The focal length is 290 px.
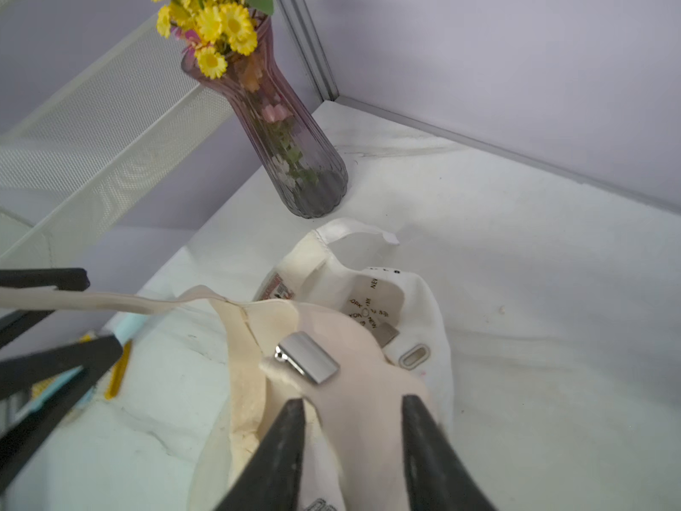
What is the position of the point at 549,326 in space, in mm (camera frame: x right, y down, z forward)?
(185, 58, 247)

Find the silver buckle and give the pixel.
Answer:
[306,358]

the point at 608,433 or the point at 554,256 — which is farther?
the point at 554,256

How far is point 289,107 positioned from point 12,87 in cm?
30.3

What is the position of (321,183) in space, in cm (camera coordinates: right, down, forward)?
(-2.3, -8.8, 37.4)

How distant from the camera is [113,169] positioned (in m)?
0.298

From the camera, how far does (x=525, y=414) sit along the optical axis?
22.7 centimetres

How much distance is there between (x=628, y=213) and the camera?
0.863 feet

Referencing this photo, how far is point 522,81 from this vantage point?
29.2cm

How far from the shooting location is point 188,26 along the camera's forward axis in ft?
0.774

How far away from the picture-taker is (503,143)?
14.43 inches

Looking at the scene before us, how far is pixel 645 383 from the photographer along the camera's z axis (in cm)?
20.8

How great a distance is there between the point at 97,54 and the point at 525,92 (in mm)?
495

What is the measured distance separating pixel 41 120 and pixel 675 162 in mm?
660

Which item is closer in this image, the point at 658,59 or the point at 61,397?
the point at 61,397

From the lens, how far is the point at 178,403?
36.1 cm

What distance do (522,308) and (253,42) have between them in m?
0.319

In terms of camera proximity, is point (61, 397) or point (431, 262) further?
point (431, 262)
